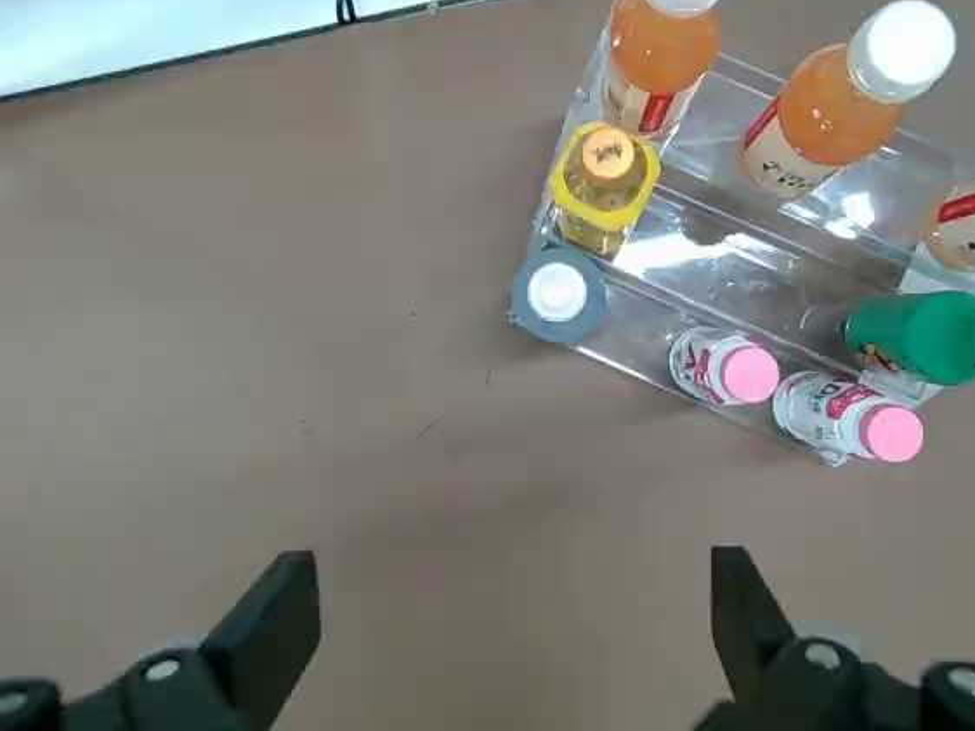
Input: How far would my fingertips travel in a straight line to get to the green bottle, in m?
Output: 0.386
